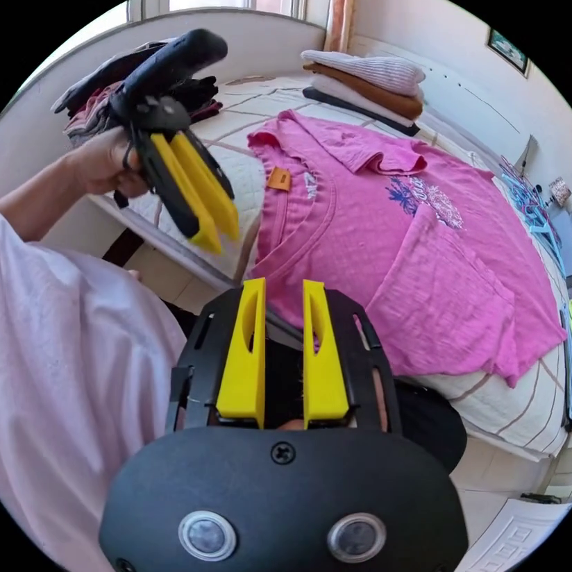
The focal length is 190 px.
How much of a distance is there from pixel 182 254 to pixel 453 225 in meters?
0.42

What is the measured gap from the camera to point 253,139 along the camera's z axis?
10.51 inches

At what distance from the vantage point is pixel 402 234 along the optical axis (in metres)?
0.20

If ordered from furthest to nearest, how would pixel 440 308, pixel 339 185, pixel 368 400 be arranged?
1. pixel 339 185
2. pixel 440 308
3. pixel 368 400

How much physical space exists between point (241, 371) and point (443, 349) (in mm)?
224

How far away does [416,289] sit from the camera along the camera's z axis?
0.18 m

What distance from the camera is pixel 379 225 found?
206 mm

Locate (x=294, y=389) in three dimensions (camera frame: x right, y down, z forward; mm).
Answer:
(8, 98, 169)

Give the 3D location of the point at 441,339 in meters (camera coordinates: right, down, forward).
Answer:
(0.174, 0.055, 0.169)

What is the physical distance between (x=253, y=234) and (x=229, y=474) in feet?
0.71

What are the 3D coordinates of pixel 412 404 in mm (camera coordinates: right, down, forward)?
(149, 133, 169)

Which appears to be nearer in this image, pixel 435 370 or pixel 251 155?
pixel 435 370

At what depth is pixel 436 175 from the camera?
27.9cm

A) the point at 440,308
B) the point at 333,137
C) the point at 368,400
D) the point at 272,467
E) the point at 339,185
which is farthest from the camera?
the point at 333,137

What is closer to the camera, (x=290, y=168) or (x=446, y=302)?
(x=446, y=302)

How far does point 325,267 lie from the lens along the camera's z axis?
199 mm

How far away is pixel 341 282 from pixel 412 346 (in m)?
0.11

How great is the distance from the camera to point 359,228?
20.4 centimetres

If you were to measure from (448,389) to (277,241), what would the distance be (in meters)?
0.29

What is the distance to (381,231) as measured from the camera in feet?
0.67

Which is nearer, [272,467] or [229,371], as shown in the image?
[272,467]

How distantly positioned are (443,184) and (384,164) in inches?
5.26

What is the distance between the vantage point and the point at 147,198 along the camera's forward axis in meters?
0.26
